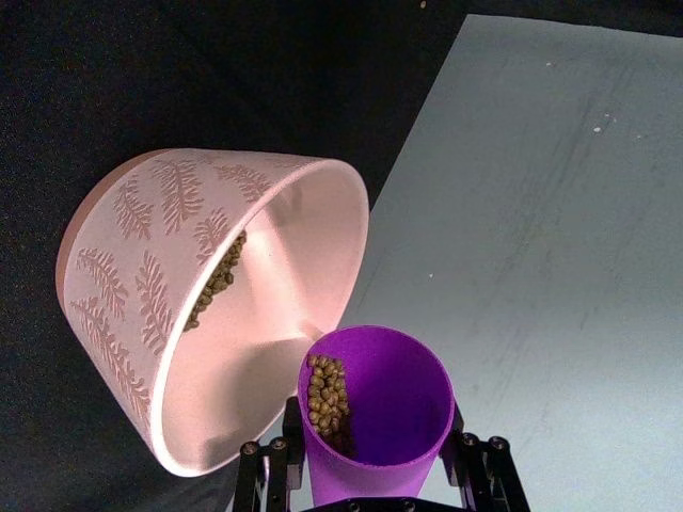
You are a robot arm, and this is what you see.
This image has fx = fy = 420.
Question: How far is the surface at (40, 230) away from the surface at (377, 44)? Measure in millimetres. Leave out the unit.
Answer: 250

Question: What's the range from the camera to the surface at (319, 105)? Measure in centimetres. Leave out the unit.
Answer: 27.3

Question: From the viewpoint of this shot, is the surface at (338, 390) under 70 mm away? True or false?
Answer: False

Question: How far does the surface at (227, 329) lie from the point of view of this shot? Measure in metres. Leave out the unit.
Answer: 0.230

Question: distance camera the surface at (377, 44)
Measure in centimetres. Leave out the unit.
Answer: 30.2

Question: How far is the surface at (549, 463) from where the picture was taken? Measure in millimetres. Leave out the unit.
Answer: 611

